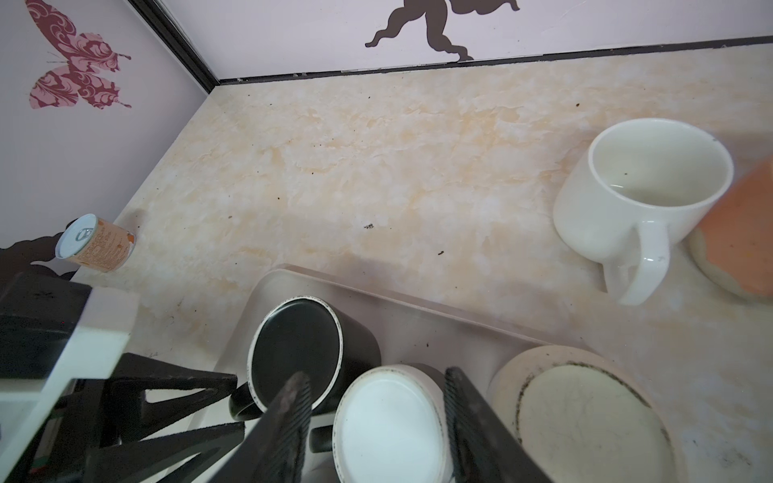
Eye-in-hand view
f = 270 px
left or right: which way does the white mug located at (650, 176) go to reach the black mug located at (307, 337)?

left

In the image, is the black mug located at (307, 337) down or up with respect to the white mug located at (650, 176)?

down

